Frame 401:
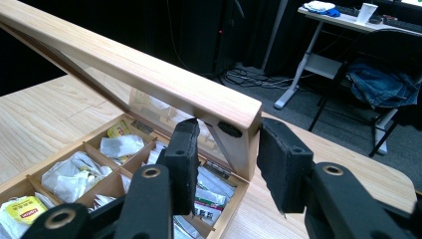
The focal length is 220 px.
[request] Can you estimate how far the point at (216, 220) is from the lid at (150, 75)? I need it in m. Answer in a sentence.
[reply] The Euclidean distance from the lid at (150, 75) to the point at (216, 220) measures 0.20 metres.
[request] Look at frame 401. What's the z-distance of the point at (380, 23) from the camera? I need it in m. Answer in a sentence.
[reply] The depth of the point at (380, 23) is 1.51 metres.
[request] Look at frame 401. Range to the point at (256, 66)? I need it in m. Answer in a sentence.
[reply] The camera sees the point at (256, 66) at a depth of 2.38 metres.
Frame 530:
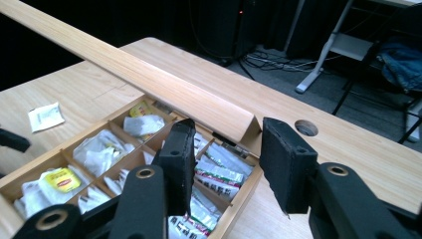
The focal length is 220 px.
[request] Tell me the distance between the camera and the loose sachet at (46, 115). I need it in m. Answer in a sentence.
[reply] Along the camera's viewing axis, the loose sachet at (46, 115) is 0.41 metres out.
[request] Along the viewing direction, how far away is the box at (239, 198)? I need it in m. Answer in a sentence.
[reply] The z-distance from the camera to the box at (239, 198) is 0.24 metres.
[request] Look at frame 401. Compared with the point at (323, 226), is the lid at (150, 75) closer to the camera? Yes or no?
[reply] No.
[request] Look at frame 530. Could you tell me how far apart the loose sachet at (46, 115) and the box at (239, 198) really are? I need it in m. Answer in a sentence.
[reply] The loose sachet at (46, 115) and the box at (239, 198) are 0.39 metres apart.
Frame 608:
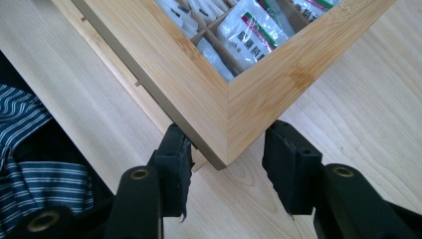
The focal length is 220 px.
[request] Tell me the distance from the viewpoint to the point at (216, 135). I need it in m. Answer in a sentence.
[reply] The point at (216, 135) sits 0.08 metres from the camera.
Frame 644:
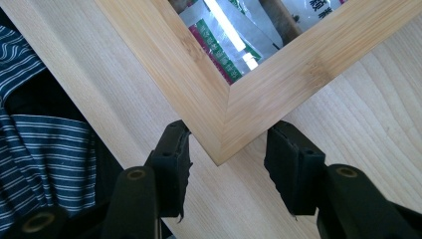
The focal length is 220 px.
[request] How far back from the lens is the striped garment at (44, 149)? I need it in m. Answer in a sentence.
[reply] Relative to the camera, the striped garment at (44, 149) sits at a depth of 0.22 metres.
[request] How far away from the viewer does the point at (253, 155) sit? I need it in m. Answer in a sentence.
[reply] The estimated depth of the point at (253, 155) from the camera is 0.20 metres.
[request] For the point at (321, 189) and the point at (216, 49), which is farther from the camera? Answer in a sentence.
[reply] Comparing the point at (321, 189) with the point at (216, 49), the object at greater depth is the point at (216, 49).
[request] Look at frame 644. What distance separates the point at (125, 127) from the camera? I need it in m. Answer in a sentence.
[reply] The camera sees the point at (125, 127) at a depth of 0.20 metres.
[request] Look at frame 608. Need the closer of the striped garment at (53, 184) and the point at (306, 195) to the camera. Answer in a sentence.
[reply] Of the striped garment at (53, 184) and the point at (306, 195), nearest the camera position is the point at (306, 195).
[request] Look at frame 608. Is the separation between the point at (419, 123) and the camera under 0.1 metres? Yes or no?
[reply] No.
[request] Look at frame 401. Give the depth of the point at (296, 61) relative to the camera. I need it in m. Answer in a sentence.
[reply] Seen from the camera, the point at (296, 61) lies at a depth of 2.20 metres.
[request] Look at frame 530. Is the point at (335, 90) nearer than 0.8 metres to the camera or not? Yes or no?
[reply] No.
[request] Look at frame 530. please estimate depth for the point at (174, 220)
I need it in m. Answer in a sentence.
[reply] The estimated depth of the point at (174, 220) from the camera is 0.23 metres.
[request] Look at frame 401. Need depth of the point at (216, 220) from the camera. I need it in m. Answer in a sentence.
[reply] The camera is separated from the point at (216, 220) by 0.24 metres.
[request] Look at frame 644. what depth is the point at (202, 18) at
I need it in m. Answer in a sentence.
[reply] Seen from the camera, the point at (202, 18) lies at a depth of 0.13 metres.
